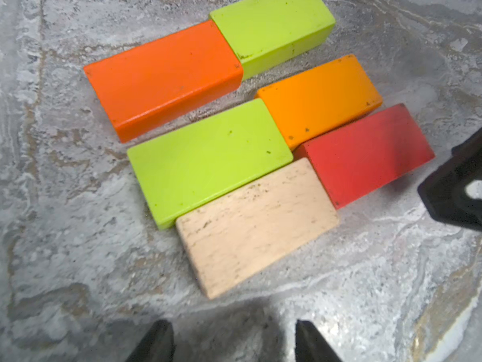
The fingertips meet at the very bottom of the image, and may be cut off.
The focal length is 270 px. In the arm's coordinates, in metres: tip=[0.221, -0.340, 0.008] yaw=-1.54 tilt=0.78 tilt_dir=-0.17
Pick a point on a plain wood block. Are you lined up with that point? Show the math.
Plain wood block: pixel (242, 232)
Going straight down, the gripper lands at: (235, 336)
Error right in the image ≈ 0.000 m
Error up in the image ≈ 0.033 m
Image right, in the arm's axes = (cos(yaw), sin(yaw)) = (cos(-1.54), sin(-1.54)) = (0.031, -1.000)
Image up, in the arm's axes = (-sin(yaw), cos(yaw)) = (1.000, 0.031)
Move = error right × image right + error up × image up = 0.000 × (0.031, -1.000) + 0.033 × (1.000, 0.031) = (0.033, 0.001) m
New position = tip + move = (0.221, -0.340) + (0.033, 0.001) = (0.254, -0.339) m
Length of the move = √(0.033² + 0.001²) = 0.033 m
Lined up (within 0.02 m)? 0.033 ≥ 0.02, so no
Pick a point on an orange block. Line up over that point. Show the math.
Orange block: pixel (151, 83)
Going straight down, the gripper lands at: (235, 336)
Error right in the image ≈ -0.035 m
Error up in the image ≈ 0.085 m
Image right, in the arm's axes = (cos(yaw), sin(yaw)) = (cos(-1.54), sin(-1.54)) = (0.031, -1.000)
Image up, in the arm's axes = (-sin(yaw), cos(yaw)) = (1.000, 0.031)
Move = error right × image right + error up × image up = -0.035 × (0.031, -1.000) + 0.085 × (1.000, 0.031) = (0.084, 0.038) m
New position = tip + move = (0.221, -0.340) + (0.084, 0.038) = (0.305, -0.302) m
Length of the move = √(0.084² + 0.038²) = 0.092 m
Lined up before the move (within 0.02 m)? 0.092 ≥ 0.02, so no
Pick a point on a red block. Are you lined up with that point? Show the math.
Red block: pixel (362, 155)
Going straight down, the gripper lands at: (235, 336)
Error right in the image ≈ 0.050 m
Error up in the image ≈ 0.063 m
Image right, in the arm's axes = (cos(yaw), sin(yaw)) = (cos(-1.54), sin(-1.54)) = (0.031, -1.000)
Image up, in the arm's axes = (-sin(yaw), cos(yaw)) = (1.000, 0.031)
Move = error right × image right + error up × image up = 0.050 × (0.031, -1.000) + 0.063 × (1.000, 0.031) = (0.065, -0.048) m
New position = tip + move = (0.221, -0.340) + (0.065, -0.048) = (0.286, -0.388) m
Length of the move = √(0.065² + (-0.048)²) = 0.081 m
Lined up (within 0.02 m)? 0.081 ≥ 0.02, so no
